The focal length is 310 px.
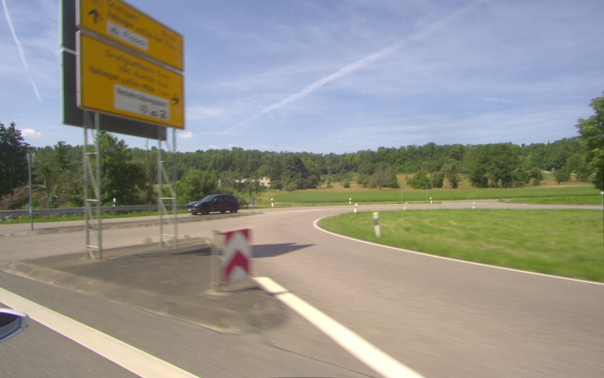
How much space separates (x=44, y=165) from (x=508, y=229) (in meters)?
60.5

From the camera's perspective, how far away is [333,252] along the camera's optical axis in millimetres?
8973

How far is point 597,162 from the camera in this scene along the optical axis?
24720 millimetres

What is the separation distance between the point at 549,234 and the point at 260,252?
1536 centimetres

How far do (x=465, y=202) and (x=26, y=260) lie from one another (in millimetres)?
59764

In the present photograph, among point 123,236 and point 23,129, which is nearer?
point 123,236

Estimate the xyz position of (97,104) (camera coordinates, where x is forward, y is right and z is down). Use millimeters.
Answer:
(6555, -4354, -1841)

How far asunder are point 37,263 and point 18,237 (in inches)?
293

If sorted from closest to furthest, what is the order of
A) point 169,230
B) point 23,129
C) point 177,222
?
point 169,230, point 177,222, point 23,129

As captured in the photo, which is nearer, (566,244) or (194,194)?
(566,244)

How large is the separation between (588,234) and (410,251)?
1350 centimetres

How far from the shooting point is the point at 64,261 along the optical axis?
6522 mm

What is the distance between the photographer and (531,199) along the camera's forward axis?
169 ft

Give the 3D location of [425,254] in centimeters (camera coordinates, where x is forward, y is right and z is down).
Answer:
(897, 358, 165)

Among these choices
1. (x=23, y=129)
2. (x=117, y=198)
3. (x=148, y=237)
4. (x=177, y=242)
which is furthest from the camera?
(x=23, y=129)

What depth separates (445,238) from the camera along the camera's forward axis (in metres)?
13.3

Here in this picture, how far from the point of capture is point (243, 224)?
684 inches

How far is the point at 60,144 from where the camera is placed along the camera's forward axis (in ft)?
156

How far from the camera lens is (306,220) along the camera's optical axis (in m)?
21.9

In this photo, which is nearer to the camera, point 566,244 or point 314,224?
point 566,244

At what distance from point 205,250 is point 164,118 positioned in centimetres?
348

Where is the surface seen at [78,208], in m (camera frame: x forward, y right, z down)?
(21.46, -15.54, 0.88)

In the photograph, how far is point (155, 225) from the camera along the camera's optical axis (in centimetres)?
1629
